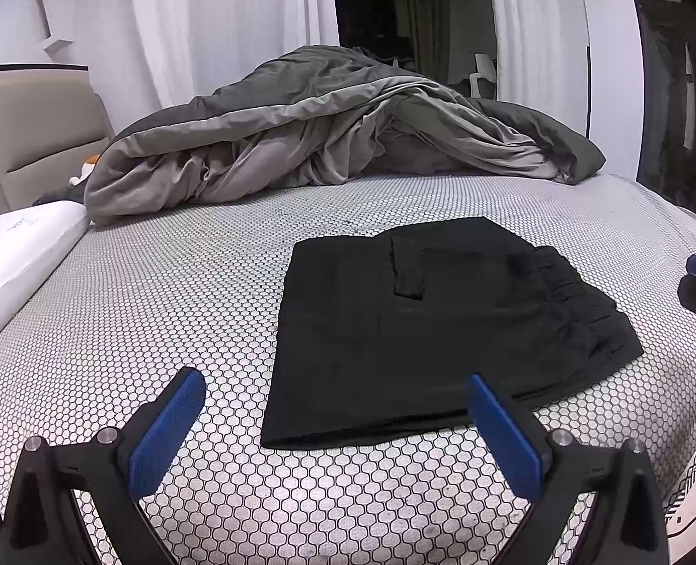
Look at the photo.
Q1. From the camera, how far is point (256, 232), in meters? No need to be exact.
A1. 0.52 m or so.

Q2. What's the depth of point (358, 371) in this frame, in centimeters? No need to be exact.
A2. About 21 cm.

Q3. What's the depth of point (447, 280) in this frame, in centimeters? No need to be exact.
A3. It's roughly 31 cm from the lens.

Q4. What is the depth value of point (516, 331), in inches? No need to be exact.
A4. Looks like 9 in.

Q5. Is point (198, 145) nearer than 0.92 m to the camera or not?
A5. yes

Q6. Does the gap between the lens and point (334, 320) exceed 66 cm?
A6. no

